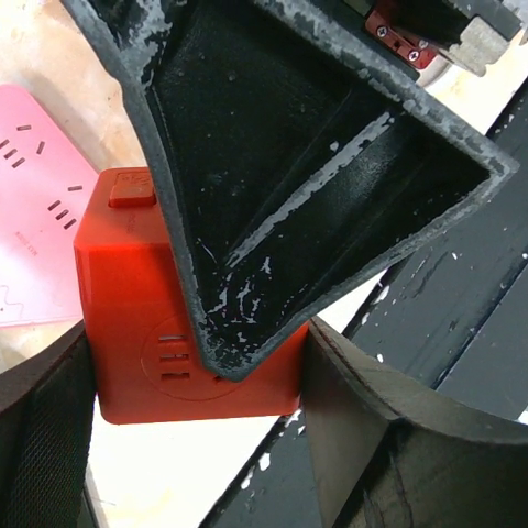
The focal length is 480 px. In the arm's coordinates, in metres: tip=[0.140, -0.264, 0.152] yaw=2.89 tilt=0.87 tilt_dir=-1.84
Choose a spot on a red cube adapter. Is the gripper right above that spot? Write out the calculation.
Red cube adapter: at (158, 387)
Where the gripper would land: (203, 325)
Error right in the image: about -0.012 m
Error up in the image: about -0.014 m
Image right, in the arm's axes = (cos(yaw), sin(yaw)) = (cos(2.89), sin(2.89)) = (-0.969, 0.249)
Image up, in the arm's axes = (-sin(yaw), cos(yaw)) = (-0.249, -0.969)
Move = error right * image right + error up * image up = -0.012 * (-0.969, 0.249) + (-0.014) * (-0.249, -0.969) = (0.015, 0.011) m
Target = tip + move = (0.140, -0.264) + (0.015, 0.011) = (0.155, -0.253) m
Length of the move = sqrt(0.015^2 + 0.011^2) = 0.019 m
Lined up (within 0.02 m)? 0.019 < 0.02, so yes
